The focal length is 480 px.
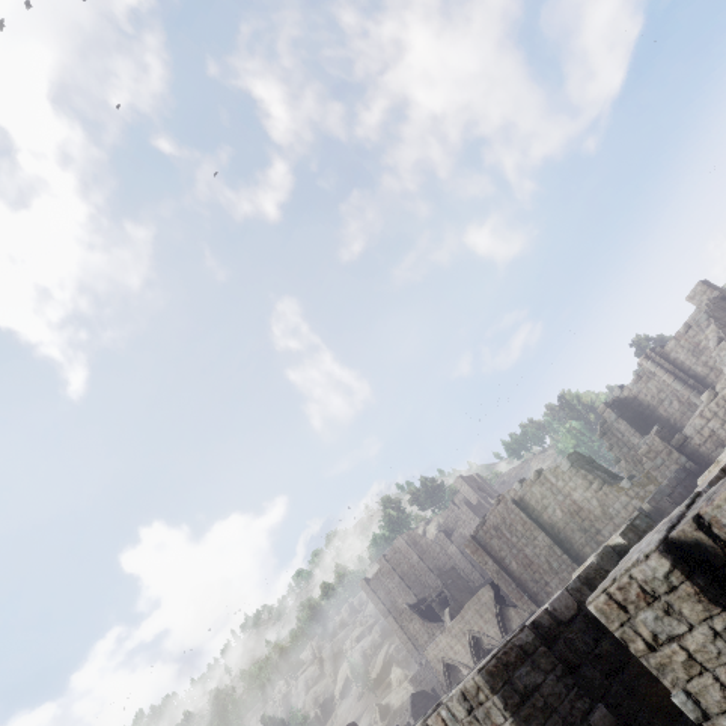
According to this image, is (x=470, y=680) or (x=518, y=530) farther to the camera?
(x=518, y=530)

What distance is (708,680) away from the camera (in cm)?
435

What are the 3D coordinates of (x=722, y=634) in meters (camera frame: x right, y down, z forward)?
(3.17, 2.41, 4.15)

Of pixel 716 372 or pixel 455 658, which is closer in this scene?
pixel 716 372

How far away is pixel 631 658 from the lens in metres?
7.88

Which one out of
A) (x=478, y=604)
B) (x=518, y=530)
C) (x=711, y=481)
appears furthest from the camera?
(x=478, y=604)

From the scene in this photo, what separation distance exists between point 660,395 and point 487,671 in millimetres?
30738

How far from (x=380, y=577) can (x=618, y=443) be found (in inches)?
1639

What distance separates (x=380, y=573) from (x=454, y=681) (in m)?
28.9

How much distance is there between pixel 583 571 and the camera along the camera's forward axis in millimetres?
9126

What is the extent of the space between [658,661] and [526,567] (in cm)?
2910

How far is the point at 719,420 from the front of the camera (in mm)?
21512

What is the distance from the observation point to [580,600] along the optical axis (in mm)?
8584

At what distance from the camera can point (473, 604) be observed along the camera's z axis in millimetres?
34535

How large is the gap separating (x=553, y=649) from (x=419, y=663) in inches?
2301

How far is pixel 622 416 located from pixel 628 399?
126cm

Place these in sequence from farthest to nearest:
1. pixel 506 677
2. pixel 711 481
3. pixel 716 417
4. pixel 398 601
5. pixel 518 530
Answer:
pixel 398 601
pixel 518 530
pixel 716 417
pixel 506 677
pixel 711 481

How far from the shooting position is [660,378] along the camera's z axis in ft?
103

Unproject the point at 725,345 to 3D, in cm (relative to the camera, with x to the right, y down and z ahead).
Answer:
(1683, -70, 2254)

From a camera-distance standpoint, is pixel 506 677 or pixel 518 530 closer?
pixel 506 677

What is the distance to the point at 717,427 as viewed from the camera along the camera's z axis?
2159cm

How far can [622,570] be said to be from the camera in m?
4.85

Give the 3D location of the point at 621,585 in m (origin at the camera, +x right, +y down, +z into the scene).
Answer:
(2.64, 2.28, 4.81)
